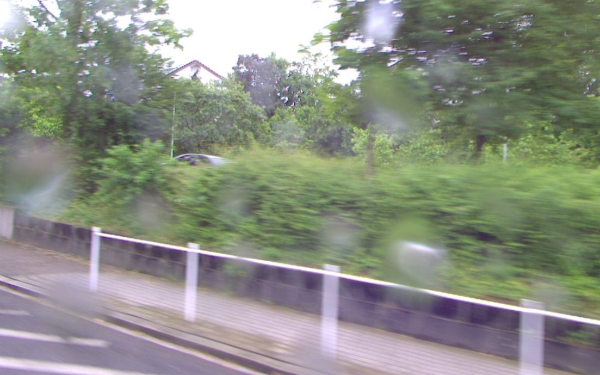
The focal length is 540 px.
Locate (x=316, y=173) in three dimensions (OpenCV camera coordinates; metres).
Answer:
(0.29, -0.22, 9.18)

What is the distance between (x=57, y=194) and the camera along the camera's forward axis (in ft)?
43.3

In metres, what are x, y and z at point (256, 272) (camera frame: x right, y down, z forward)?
(-0.68, 1.30, 8.58)

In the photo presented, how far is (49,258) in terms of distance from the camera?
11143mm

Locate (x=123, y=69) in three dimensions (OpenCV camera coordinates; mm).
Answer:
(-4066, -2607, 13405)

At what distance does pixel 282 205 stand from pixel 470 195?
121 inches

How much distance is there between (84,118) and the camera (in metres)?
13.1

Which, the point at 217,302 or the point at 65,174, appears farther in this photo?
the point at 65,174

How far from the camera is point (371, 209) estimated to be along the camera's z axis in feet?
26.4

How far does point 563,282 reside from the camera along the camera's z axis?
6.37 m

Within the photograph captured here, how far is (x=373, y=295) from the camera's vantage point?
7370mm

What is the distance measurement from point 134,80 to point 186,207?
5074 mm

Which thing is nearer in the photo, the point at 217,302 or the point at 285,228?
the point at 217,302

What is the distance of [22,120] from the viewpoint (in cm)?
1461

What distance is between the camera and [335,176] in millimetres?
9108

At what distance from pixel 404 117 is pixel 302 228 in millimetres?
3826

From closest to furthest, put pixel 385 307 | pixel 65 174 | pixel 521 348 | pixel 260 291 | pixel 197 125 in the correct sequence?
pixel 521 348, pixel 385 307, pixel 260 291, pixel 65 174, pixel 197 125

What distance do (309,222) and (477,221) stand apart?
8.64ft

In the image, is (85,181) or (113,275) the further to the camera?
(85,181)

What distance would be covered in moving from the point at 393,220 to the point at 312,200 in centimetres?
143

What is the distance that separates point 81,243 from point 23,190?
4285 mm

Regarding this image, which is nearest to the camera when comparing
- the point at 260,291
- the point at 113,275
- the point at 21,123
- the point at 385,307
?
the point at 385,307

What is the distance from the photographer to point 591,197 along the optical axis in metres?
7.06
